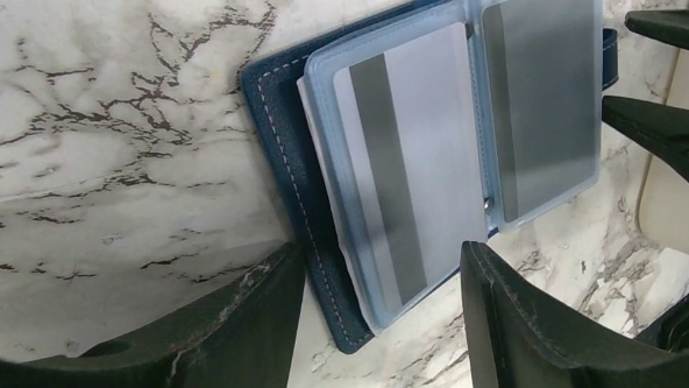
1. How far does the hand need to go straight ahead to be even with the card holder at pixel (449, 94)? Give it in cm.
5.0
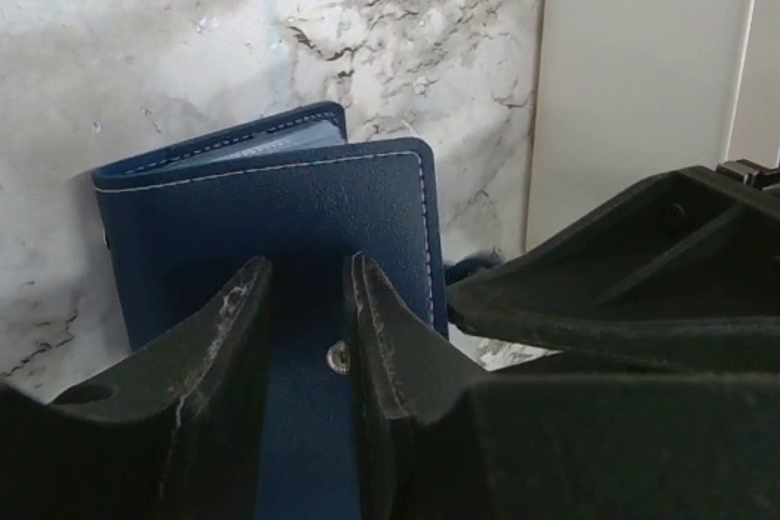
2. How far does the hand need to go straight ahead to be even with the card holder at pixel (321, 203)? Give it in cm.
1.2
